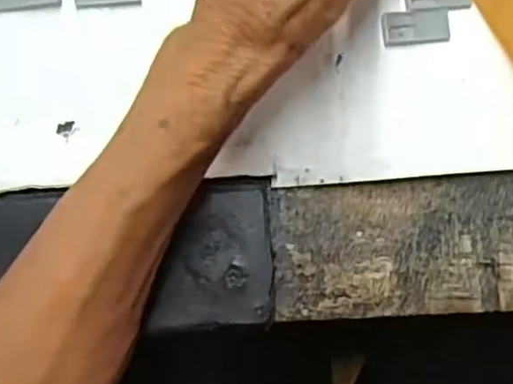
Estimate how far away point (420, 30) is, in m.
0.274
